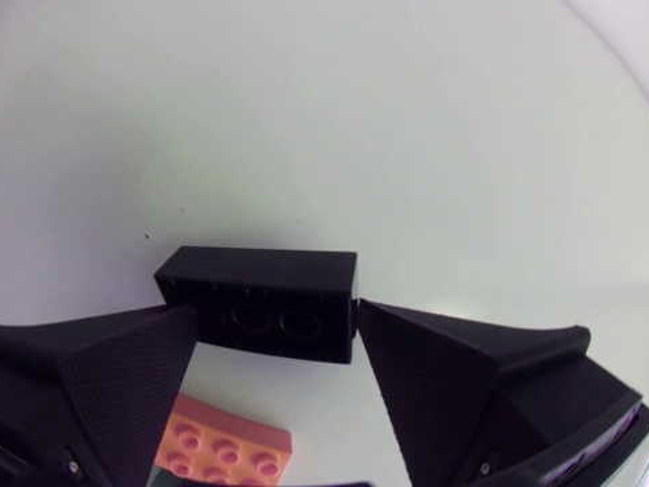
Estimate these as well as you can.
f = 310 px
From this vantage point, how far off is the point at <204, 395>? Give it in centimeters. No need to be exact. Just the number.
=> 11
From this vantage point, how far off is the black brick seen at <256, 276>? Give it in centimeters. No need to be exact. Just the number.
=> 9
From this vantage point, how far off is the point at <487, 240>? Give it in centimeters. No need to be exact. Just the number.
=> 14
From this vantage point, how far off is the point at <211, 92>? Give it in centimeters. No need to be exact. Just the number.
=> 13
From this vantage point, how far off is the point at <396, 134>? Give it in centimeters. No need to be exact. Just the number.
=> 14
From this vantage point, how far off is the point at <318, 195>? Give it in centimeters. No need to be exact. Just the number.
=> 13
